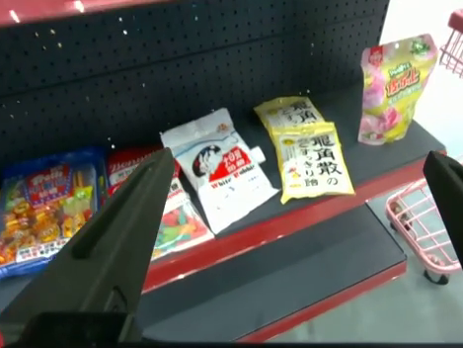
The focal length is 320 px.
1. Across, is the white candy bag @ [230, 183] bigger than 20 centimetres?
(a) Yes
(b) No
(b) No
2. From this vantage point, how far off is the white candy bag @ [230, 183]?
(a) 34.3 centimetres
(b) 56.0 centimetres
(b) 56.0 centimetres
